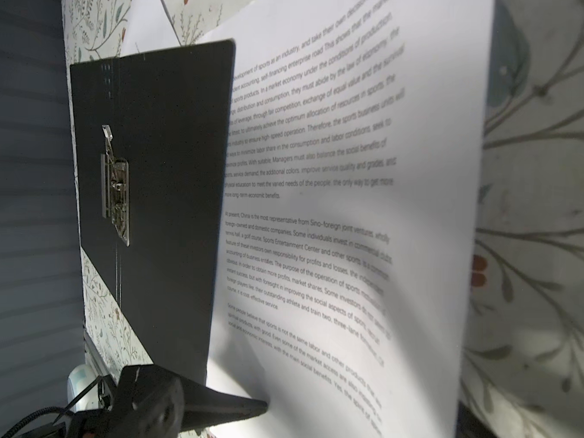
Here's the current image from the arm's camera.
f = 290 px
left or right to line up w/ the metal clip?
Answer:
Left.
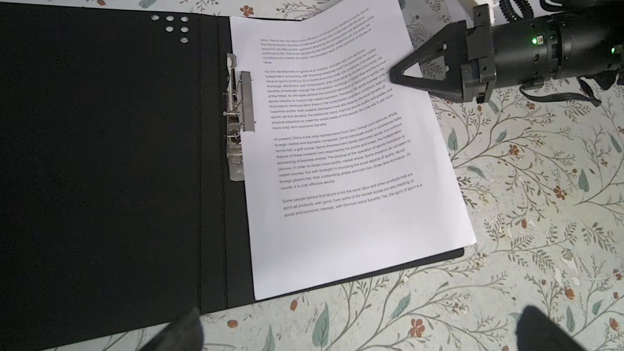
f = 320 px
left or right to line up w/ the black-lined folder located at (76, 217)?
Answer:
Left.
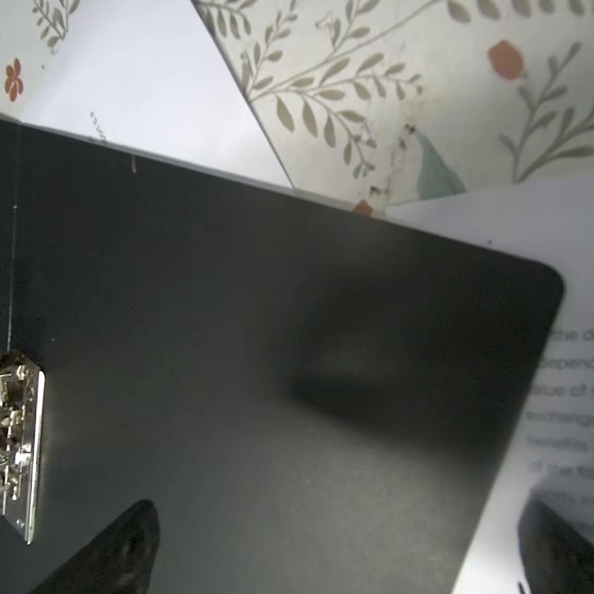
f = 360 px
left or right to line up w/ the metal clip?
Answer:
Left.
